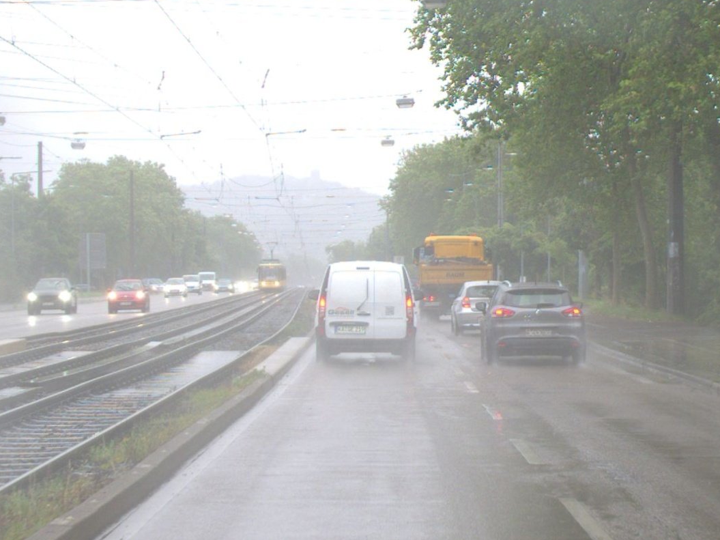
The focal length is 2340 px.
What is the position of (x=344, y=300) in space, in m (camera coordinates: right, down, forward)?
(-0.27, 0.52, 39.74)

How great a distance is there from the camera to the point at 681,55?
52.4 metres

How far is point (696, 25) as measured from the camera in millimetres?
52793

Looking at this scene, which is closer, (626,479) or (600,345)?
(626,479)

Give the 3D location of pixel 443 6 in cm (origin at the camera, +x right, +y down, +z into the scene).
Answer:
(216, -672, 6019)

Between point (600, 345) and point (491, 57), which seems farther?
point (491, 57)

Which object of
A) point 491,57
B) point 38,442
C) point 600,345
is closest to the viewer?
point 38,442

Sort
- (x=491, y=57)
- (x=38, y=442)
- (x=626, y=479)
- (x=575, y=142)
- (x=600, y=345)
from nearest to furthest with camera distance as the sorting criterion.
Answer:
1. (x=626, y=479)
2. (x=38, y=442)
3. (x=600, y=345)
4. (x=491, y=57)
5. (x=575, y=142)

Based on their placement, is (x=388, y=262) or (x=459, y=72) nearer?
(x=388, y=262)

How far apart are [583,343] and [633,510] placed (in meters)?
24.4

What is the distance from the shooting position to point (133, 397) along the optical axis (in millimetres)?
31134

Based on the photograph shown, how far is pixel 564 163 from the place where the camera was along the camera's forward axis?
2935 inches

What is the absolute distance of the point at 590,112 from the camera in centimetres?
7113

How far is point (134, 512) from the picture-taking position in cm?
1455

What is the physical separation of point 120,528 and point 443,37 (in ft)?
156

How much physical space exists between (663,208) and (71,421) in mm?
48040

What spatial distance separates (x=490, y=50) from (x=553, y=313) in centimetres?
2347

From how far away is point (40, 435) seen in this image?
2440cm

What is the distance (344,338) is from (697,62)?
52.5 ft

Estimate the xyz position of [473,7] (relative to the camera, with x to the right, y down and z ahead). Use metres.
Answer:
(2.94, -6.79, 60.79)

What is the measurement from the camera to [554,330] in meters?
39.2

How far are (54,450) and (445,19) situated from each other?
38702 millimetres

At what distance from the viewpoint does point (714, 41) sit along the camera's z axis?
52129 millimetres
